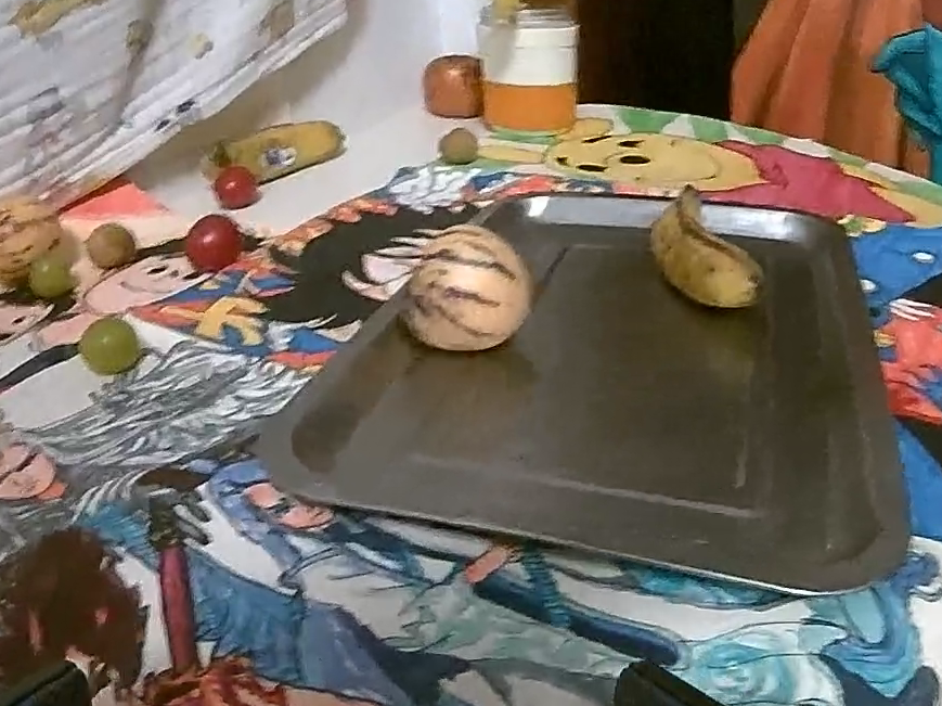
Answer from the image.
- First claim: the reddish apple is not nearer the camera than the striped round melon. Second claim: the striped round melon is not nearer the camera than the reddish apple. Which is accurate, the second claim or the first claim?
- The first claim
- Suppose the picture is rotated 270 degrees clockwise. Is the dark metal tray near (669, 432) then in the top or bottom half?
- Top
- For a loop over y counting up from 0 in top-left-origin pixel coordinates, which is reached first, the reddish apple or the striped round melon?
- The reddish apple
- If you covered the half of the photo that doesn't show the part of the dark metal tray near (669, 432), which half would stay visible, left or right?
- Right
